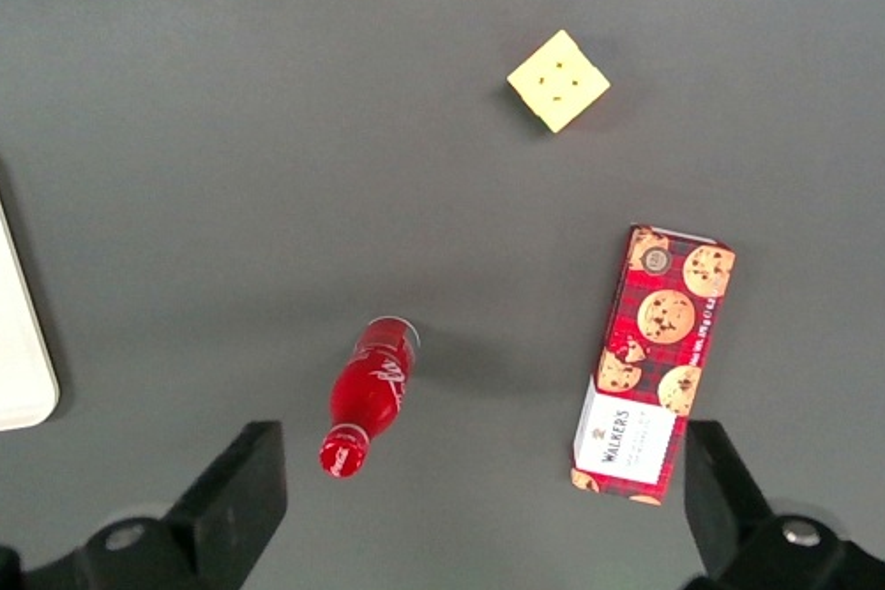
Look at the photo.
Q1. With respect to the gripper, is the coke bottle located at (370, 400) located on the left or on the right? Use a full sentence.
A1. Horizontally, the coke bottle located at (370, 400) is offset from the gripper to the left.

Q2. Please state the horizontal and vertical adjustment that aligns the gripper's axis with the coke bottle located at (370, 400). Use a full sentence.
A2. Aligning the claw with the coke bottle located at (370, 400) in the gripper frame takes 100mm to the left and 132mm down.

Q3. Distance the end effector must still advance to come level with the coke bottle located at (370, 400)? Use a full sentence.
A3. The approach-axis offset between the TCP and the coke bottle located at (370, 400) is 317mm.

